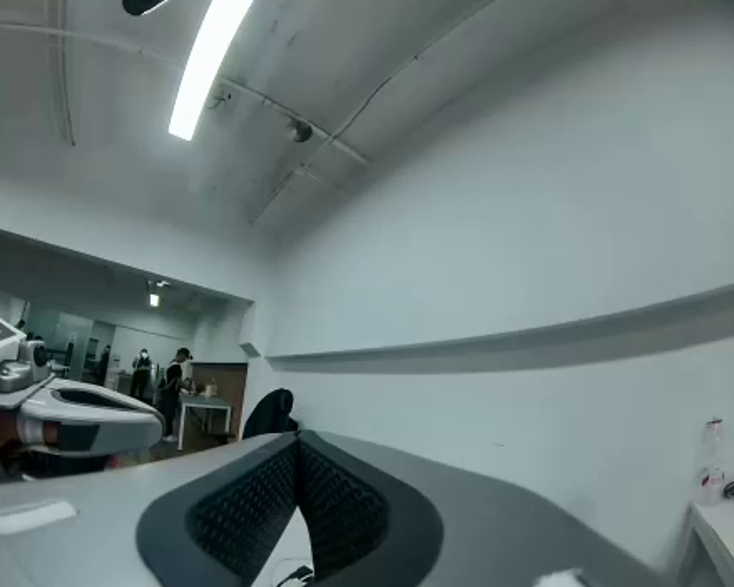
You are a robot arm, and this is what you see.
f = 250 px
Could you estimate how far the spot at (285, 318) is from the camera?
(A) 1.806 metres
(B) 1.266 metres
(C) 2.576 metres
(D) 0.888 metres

C

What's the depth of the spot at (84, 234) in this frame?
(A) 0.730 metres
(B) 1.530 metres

B

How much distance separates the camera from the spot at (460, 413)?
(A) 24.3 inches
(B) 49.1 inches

B

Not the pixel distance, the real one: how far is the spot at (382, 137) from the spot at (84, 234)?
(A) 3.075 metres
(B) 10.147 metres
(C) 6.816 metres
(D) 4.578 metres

A

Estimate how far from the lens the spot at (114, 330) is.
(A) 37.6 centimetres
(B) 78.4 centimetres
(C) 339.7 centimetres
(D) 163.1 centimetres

C

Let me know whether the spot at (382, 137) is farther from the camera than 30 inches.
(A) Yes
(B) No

A

